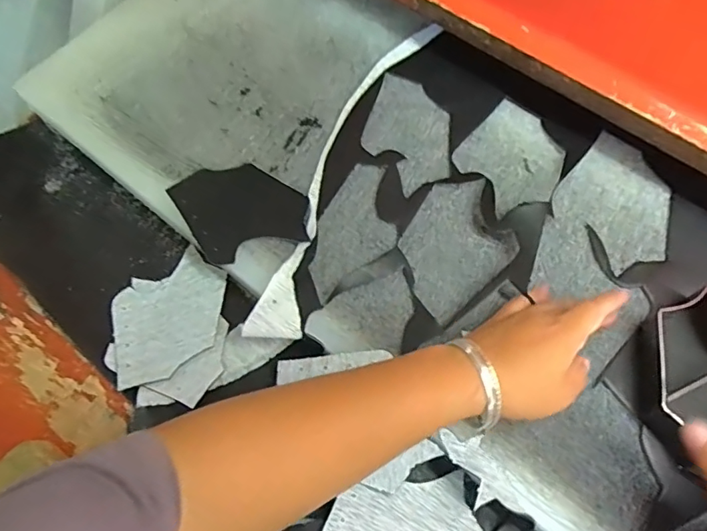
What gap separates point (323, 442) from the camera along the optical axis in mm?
306

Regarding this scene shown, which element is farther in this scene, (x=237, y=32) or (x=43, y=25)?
(x=43, y=25)

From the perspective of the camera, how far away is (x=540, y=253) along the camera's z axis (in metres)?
0.467

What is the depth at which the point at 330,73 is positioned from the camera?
55.3 centimetres

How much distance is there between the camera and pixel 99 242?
523 mm

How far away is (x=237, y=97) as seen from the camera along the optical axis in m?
0.537

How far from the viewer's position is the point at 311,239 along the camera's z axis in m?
0.466

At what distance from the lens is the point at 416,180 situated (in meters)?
0.496

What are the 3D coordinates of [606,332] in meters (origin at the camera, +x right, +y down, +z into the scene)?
(0.215, 0.057, 0.436)

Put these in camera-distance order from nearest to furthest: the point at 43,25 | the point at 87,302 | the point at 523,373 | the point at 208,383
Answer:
the point at 523,373, the point at 208,383, the point at 87,302, the point at 43,25

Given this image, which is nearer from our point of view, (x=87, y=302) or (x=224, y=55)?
(x=87, y=302)

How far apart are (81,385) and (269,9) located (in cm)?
44.3

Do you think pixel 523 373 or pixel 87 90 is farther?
pixel 87 90

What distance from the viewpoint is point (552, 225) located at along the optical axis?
47.5 cm

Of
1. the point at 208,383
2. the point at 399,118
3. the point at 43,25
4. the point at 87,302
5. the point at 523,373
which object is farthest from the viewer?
the point at 43,25

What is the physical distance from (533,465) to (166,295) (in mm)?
353

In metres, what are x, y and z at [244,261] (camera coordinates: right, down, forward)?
(-0.099, -0.004, 0.468)

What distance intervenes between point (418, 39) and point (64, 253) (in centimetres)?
43.7

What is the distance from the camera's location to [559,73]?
1.531 feet

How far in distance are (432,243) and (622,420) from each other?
212 mm

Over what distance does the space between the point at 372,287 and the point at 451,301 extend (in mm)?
70

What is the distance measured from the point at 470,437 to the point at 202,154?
359mm

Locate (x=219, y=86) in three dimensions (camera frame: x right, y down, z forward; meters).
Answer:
(-0.141, -0.188, 0.540)
